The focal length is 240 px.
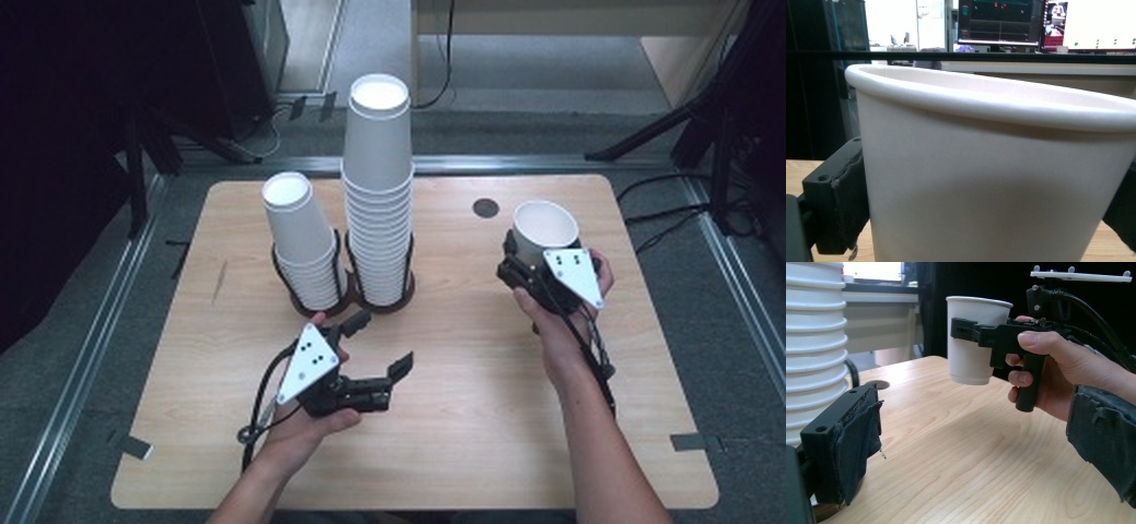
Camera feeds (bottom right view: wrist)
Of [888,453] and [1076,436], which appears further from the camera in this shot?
[888,453]

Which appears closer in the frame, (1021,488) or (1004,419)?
(1021,488)

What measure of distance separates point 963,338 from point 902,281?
2.003 m

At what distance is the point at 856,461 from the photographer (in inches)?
2.95

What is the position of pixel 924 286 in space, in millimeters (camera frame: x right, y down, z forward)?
(-240, -695, 1533)

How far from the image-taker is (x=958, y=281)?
145.3 centimetres

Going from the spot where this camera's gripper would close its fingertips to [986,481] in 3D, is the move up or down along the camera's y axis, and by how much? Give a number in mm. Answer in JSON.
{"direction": "down", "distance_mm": 95}

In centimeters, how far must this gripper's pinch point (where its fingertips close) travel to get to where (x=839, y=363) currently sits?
12.5

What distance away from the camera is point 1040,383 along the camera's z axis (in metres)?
0.302

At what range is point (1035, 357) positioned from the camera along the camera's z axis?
0.935ft

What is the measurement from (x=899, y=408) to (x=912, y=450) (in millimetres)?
112

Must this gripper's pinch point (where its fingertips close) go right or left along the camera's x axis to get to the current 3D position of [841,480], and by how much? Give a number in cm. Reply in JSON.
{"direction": "left", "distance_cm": 3.8}

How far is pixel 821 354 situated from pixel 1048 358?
0.794 feet

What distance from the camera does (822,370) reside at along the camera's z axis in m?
0.169

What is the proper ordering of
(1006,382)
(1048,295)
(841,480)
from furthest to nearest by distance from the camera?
1. (1006,382)
2. (1048,295)
3. (841,480)

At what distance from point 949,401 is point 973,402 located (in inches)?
1.80

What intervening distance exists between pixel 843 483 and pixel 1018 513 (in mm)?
217

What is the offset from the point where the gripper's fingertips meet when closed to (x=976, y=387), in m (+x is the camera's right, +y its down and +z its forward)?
(0.030, -0.021, 0.410)

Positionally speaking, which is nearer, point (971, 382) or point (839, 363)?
point (839, 363)

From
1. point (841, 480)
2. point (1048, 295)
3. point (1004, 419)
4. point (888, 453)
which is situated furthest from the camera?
point (1004, 419)

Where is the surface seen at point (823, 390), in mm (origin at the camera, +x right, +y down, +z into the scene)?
(-104, -2, 175)

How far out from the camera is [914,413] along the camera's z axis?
15.42 inches

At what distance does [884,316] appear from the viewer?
1727 millimetres

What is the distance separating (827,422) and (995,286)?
1389 mm

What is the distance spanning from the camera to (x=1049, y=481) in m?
0.286

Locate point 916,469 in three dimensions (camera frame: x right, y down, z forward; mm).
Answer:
(-52, 91, 278)

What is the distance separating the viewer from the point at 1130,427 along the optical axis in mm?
74
